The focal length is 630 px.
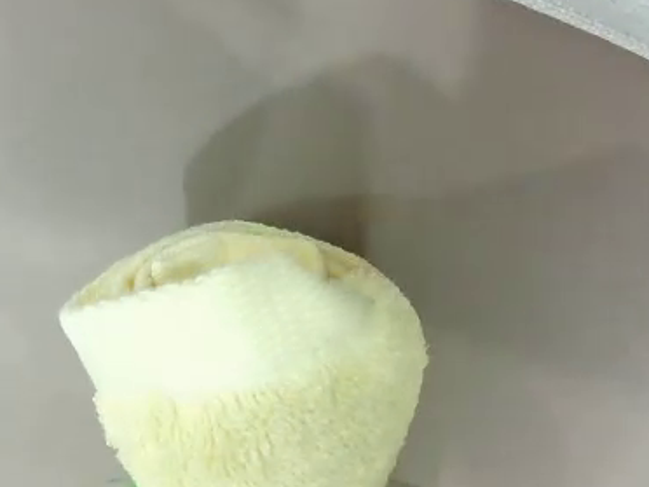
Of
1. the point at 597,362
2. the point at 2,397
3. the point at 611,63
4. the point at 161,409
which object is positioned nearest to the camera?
the point at 161,409

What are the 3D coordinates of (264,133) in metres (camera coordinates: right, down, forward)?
(-0.014, -0.027, 0.152)

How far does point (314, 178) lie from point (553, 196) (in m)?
0.06

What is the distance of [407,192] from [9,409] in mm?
158

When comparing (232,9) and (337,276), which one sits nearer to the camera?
(337,276)

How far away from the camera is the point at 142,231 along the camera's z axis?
0.17m

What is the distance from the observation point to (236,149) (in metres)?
0.15

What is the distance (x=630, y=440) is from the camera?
0.559ft

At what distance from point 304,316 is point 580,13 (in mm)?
93

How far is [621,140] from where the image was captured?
14.0 centimetres

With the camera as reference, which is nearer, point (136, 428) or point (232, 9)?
point (136, 428)

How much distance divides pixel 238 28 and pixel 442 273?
0.256ft

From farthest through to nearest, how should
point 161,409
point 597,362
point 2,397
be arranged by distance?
point 2,397
point 597,362
point 161,409

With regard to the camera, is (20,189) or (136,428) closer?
(136,428)

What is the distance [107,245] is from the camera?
17.1cm

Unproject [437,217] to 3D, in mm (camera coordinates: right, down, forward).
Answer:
(28, -6, 154)

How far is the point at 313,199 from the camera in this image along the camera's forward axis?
157 millimetres

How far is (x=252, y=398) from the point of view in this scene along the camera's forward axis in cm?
10.1

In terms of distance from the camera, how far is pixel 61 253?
17.4 cm

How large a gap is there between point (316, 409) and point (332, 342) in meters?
0.01

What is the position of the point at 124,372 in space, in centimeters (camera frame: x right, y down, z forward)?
(-3.5, 2.2, 10.5)

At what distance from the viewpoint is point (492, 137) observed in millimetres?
145

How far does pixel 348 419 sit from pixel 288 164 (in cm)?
7.1
